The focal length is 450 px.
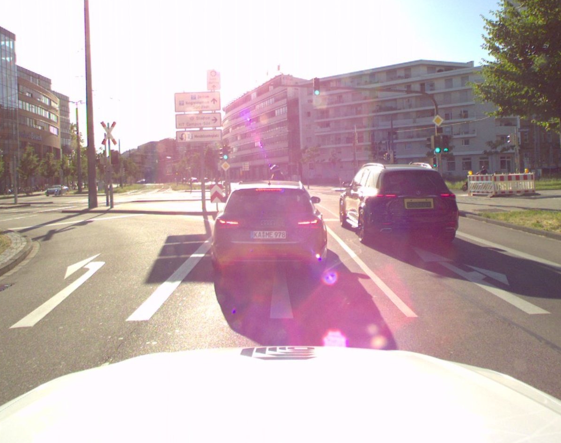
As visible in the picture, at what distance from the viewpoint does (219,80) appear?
1893 centimetres

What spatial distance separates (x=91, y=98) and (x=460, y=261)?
22250 millimetres

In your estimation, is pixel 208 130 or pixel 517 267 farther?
pixel 208 130

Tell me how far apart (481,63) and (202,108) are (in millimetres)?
11276

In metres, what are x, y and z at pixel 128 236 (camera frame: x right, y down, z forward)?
(-4.14, 0.35, 12.37)

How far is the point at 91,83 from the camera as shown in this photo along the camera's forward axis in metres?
24.1

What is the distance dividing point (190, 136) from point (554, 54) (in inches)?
528

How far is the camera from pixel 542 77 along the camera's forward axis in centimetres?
1137

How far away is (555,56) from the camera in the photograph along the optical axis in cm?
1221

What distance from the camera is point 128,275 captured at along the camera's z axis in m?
7.40

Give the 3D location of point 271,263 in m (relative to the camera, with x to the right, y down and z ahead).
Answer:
(-0.14, 0.62, 7.25)

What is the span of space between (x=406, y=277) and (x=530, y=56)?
7978mm

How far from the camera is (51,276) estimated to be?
7.63m

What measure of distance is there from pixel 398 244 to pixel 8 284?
7364 mm

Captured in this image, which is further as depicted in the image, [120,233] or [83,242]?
[120,233]

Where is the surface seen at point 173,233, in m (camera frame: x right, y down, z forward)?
(-2.91, 0.29, 12.39)

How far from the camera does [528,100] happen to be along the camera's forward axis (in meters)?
11.4

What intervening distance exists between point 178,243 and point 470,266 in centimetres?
614

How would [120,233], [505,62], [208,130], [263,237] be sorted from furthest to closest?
[208,130]
[120,233]
[505,62]
[263,237]

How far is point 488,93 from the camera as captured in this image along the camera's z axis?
1263 cm

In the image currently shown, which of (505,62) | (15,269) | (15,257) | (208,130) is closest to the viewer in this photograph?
(15,269)

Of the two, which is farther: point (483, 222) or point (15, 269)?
point (483, 222)

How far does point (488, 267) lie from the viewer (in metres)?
7.54
